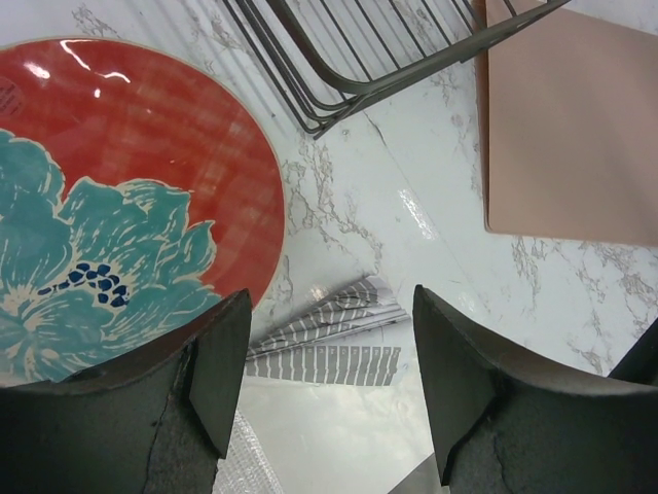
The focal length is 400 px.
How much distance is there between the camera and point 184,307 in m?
0.26

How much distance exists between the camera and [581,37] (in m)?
0.43

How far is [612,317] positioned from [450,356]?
1.264ft

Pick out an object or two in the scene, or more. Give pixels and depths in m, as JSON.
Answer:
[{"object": "teal flower", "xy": [123, 185], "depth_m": 0.259}]

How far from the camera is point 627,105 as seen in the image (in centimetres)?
43.5

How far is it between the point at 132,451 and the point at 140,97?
26.0 centimetres

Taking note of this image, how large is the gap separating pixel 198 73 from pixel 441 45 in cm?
23.1

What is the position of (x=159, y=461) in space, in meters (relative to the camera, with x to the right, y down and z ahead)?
(-0.032, 0.039, 0.074)

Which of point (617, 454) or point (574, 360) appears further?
point (574, 360)

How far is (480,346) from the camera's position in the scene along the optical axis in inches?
3.54

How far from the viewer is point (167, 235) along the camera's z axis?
0.26 meters

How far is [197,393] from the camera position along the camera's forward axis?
92 mm

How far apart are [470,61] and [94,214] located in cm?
35.1

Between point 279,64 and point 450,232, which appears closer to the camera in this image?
point 279,64

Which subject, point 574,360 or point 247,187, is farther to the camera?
point 574,360

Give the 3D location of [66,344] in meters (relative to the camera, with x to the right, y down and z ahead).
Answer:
(-0.154, 0.055, 0.228)

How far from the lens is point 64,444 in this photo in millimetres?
52

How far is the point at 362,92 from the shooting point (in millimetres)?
214
